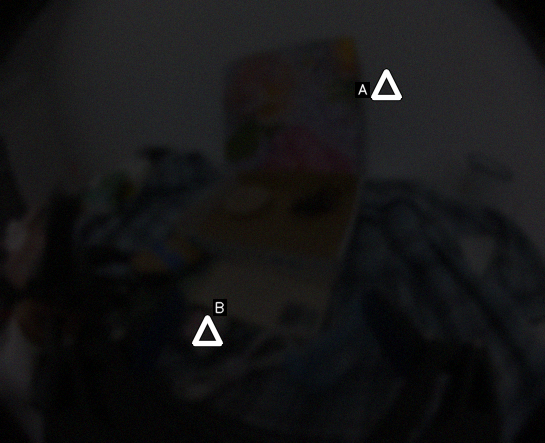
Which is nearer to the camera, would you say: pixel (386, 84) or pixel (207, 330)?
pixel (207, 330)

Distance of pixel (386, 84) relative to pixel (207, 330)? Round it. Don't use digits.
nineteen inches

